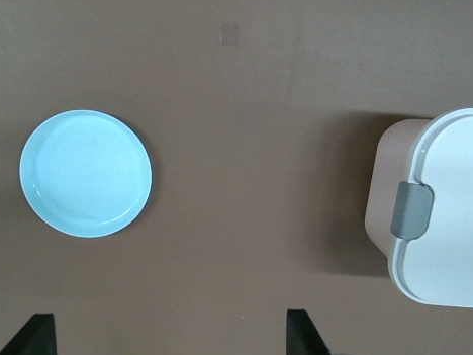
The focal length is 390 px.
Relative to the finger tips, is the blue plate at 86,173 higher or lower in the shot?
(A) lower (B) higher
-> (B) higher
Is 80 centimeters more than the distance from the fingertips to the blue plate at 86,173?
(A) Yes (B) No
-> (A) Yes
